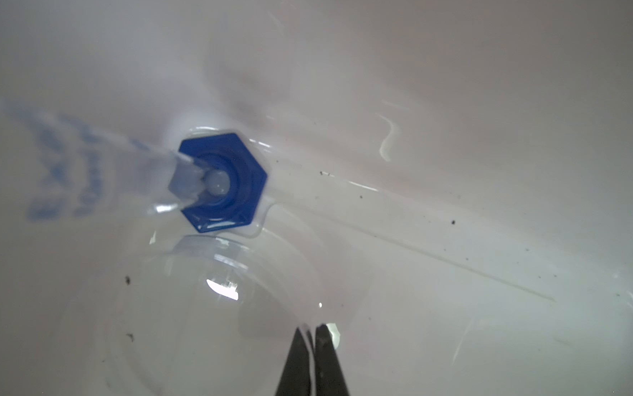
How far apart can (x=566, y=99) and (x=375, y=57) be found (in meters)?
0.108

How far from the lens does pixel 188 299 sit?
109 mm

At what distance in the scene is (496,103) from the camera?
12.9cm

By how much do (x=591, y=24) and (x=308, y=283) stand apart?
0.662 feet

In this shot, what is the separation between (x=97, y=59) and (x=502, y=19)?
0.641 feet

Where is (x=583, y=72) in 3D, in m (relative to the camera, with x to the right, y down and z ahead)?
(0.145, -0.064, 0.136)

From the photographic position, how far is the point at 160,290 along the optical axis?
10.7 centimetres

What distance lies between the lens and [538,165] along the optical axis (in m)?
0.134

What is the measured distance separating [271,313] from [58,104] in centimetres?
12.8

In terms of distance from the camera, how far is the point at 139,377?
0.351 ft

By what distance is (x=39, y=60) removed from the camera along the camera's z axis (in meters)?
0.099

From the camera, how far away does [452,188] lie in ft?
0.417

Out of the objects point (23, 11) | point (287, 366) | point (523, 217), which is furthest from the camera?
point (523, 217)

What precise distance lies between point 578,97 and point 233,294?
0.206 metres

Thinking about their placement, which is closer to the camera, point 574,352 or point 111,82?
point 111,82

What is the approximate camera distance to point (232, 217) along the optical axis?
0.362 feet

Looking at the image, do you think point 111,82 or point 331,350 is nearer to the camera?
point 331,350

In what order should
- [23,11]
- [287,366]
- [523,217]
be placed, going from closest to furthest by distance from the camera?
1. [287,366]
2. [23,11]
3. [523,217]

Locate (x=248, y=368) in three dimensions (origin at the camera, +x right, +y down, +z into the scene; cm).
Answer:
(-3.3, 7.8, 11.5)

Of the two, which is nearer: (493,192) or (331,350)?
(331,350)

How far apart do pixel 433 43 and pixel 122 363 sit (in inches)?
8.08

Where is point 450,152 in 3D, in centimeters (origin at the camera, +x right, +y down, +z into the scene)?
(6.9, -2.2, 12.6)

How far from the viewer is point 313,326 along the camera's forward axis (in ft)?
0.392
